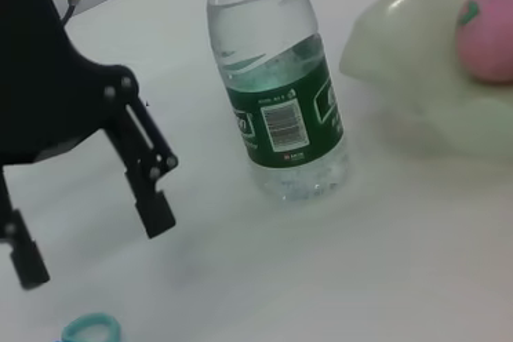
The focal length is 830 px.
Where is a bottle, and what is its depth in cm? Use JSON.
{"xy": [270, 61], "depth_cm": 45.1}
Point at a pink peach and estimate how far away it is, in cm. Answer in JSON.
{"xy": [508, 28], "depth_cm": 50.0}
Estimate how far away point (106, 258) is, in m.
0.524
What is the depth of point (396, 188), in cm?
48.7
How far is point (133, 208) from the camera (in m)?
0.561
